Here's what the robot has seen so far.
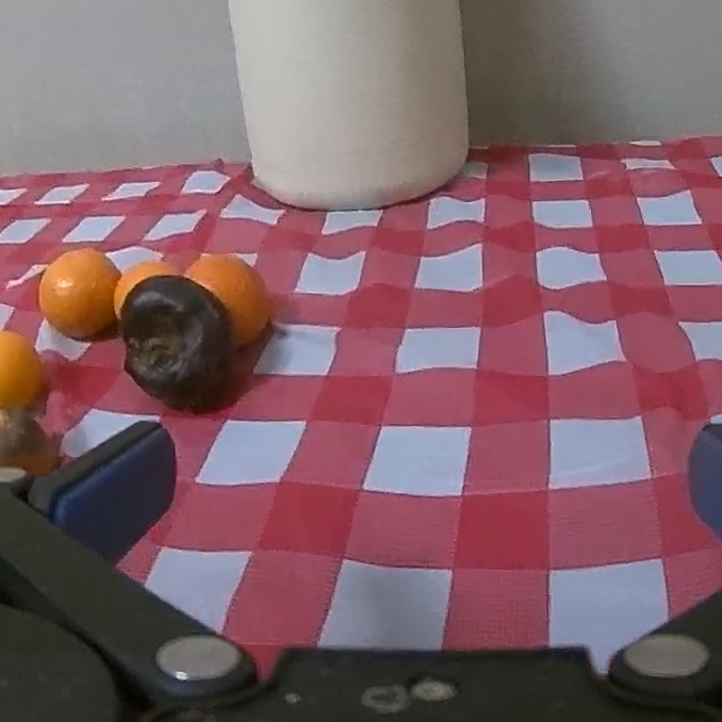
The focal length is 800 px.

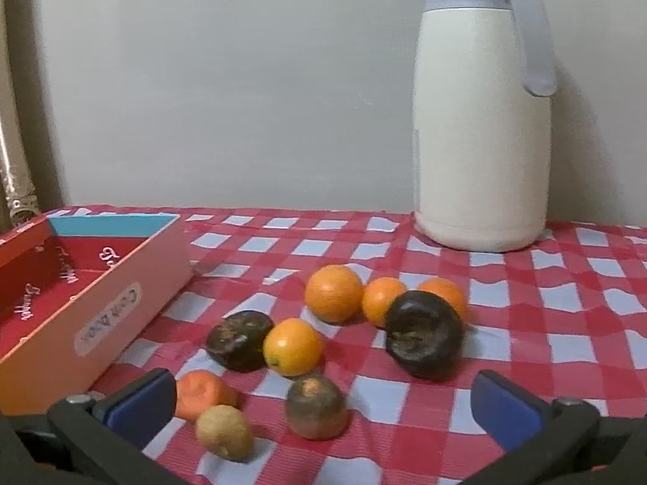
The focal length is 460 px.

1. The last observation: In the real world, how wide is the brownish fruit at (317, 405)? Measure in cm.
Best guess: 3.0 centimeters.
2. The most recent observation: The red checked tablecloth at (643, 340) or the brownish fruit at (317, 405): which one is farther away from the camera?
Probably the red checked tablecloth.
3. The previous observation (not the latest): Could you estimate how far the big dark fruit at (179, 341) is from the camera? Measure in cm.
That's 26.8 centimeters.
